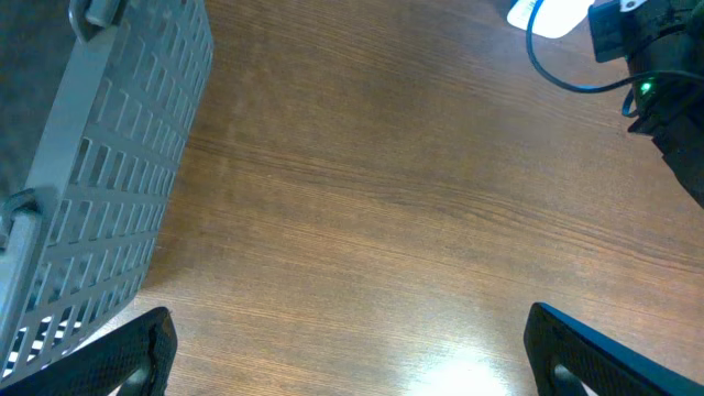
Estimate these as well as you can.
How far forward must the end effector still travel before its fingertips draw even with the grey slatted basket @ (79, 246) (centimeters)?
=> around 12.7 cm
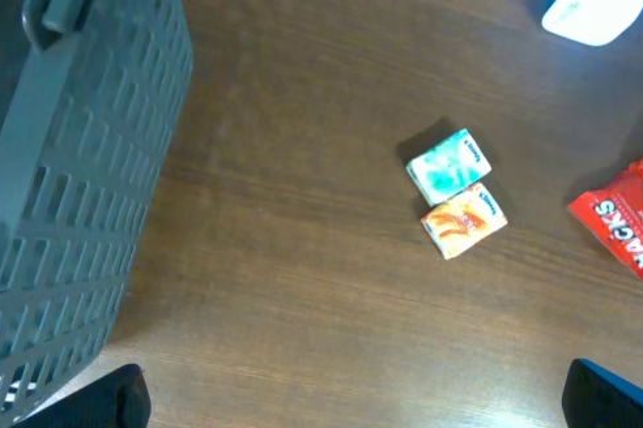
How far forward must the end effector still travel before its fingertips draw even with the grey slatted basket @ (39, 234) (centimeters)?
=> around 13.1 cm
